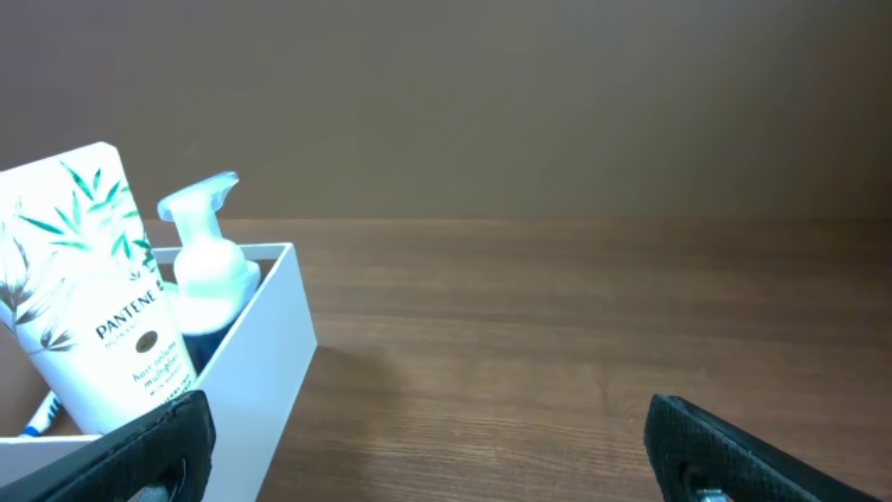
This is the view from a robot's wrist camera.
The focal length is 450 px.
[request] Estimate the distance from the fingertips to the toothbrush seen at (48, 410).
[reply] 34.8 centimetres
